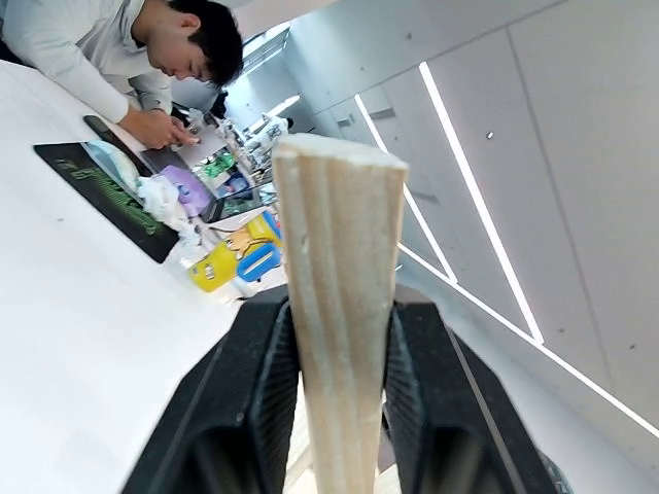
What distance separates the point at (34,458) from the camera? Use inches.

approximately 8.9 inches

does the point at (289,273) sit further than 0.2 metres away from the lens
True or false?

false

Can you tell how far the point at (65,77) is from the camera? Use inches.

approximately 25.5 inches

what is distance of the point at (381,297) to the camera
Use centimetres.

approximately 7.4 centimetres

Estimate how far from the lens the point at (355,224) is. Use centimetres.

approximately 6.7 centimetres

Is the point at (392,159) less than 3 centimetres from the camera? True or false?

false

